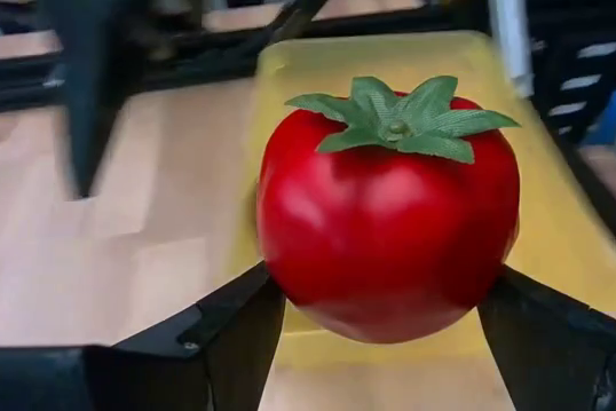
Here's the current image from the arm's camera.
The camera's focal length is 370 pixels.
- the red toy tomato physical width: 5.9 cm
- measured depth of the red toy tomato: 7.1 cm
